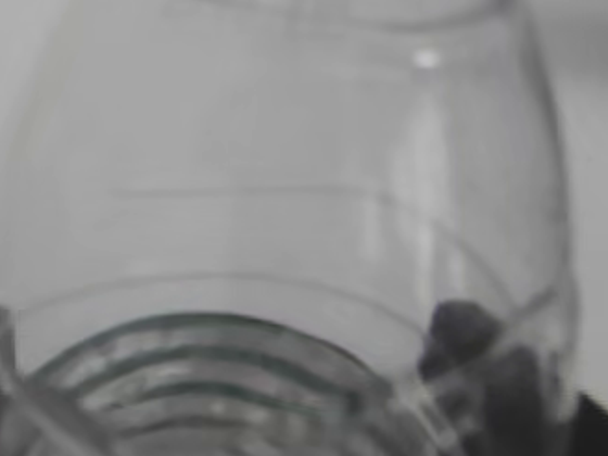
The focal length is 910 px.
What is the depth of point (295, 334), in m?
0.23
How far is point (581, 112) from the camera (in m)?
0.35
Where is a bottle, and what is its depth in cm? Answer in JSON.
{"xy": [258, 225], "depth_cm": 26.6}
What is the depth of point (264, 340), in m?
0.23
